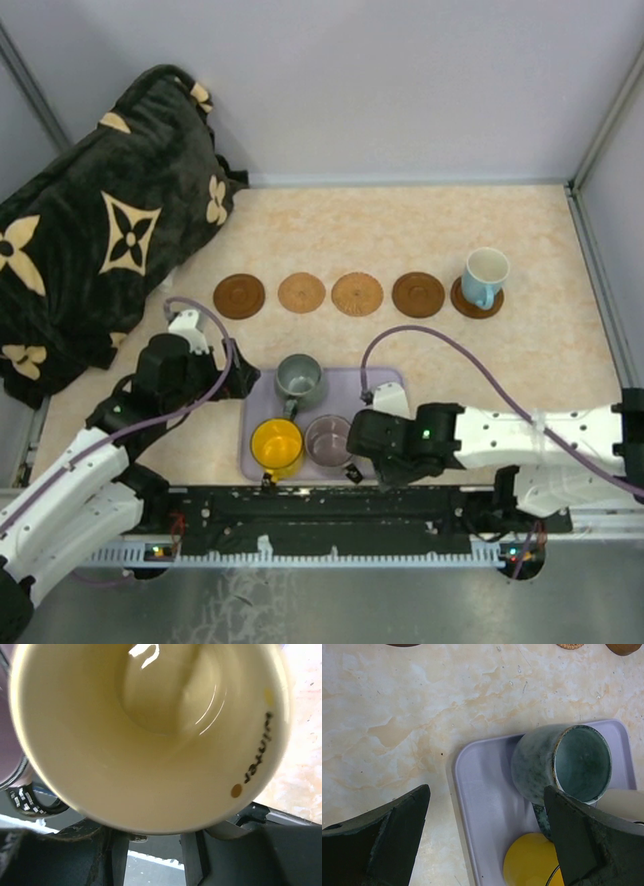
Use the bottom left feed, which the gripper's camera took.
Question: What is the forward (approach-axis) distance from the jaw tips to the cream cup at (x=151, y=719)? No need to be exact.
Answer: 0.03 metres.

